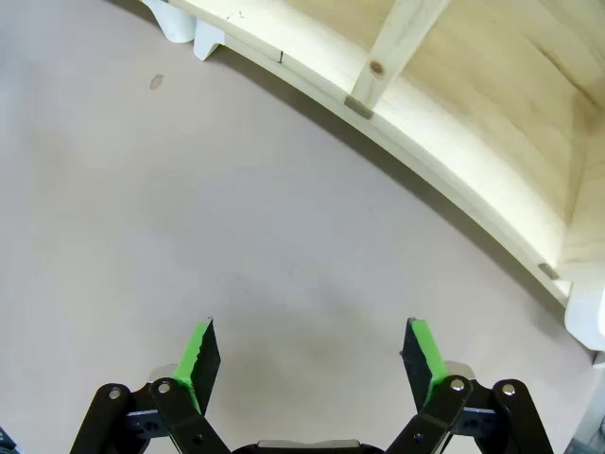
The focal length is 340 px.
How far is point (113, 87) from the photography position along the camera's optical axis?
0.255 meters

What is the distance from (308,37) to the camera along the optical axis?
0.686 feet

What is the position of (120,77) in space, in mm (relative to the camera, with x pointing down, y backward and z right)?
(-143, -258, -170)

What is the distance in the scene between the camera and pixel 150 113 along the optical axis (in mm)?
256

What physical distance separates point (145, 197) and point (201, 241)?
5.9cm

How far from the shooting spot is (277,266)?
0.252 metres

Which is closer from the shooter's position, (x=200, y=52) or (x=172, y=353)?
(x=172, y=353)

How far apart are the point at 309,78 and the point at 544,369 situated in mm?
344

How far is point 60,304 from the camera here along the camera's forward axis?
0.222 meters

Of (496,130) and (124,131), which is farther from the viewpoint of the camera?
(124,131)

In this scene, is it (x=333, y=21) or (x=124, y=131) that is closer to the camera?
(x=333, y=21)

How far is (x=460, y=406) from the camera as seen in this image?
0.080m

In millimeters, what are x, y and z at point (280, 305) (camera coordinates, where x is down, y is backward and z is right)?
(53, -248, -20)

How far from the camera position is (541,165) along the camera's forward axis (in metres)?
0.223

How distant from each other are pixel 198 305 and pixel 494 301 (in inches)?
9.84

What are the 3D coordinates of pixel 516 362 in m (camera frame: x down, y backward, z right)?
(0.122, -0.267, 0.199)

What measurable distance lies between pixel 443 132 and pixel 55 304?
321 millimetres

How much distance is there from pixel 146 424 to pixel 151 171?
20.9 cm

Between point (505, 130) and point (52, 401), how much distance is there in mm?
426

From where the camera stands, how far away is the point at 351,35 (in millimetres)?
214

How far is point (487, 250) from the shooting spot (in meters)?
0.278
